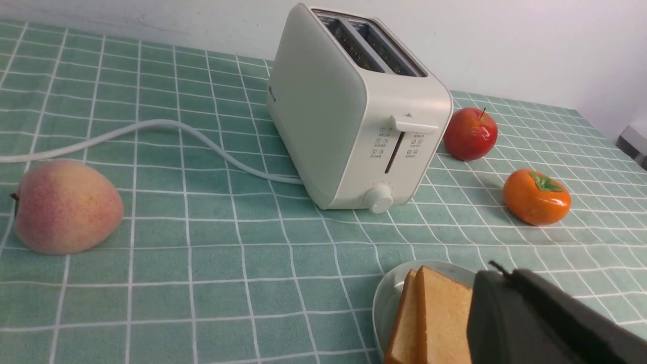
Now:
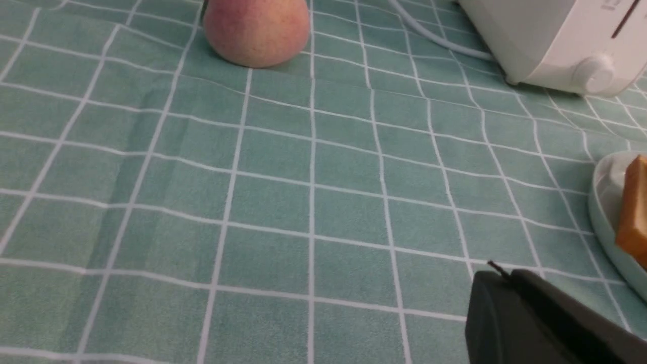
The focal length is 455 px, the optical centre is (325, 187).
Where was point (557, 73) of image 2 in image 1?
[350, 201]
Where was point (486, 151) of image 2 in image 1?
[293, 286]
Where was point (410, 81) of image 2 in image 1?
[229, 225]
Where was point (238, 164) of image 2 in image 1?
out of view
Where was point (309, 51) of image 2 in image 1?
[130, 216]
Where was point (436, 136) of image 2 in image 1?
[250, 282]
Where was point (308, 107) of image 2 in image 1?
[126, 282]
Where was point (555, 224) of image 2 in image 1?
[346, 349]
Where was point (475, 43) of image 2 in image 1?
[290, 167]
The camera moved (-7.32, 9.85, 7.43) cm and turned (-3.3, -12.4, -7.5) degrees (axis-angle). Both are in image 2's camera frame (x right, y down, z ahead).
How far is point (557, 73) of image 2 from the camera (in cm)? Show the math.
Match in image 1: (350, 201)
Lens distortion: small
With the camera's turn undone = (350, 201) rotated by (3.3, 12.4, 7.5) degrees = (451, 185)
Shift in y = 185 − 73 = 112 px
Pixels from centre = 185 − 187 = -2 px
Depth = (focal length × move down − pixels from centre × move ahead) / shift = (455 × 9.85 − (-2) × 7.43) / 112 = (4481.75 − (-14.86)) / 112 = 4496.61 / 112 = 40.1 cm
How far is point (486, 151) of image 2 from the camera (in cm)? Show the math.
Match in image 1: (293, 286)
Lens distortion: small
With the camera's turn undone = (293, 286) rotated by (3.3, 12.4, 7.5) degrees = (381, 261)
Shift in y = 261 − 151 = 110 px
Pixels from centre = 261 − 187 = 74 px
Depth = (focal length × move down − pixels from centre × move ahead) / shift = (455 × 9.85 − 74 × 7.43) / 110 = (4481.75 − 549.82) / 110 = 3931.93 / 110 = 35.7 cm
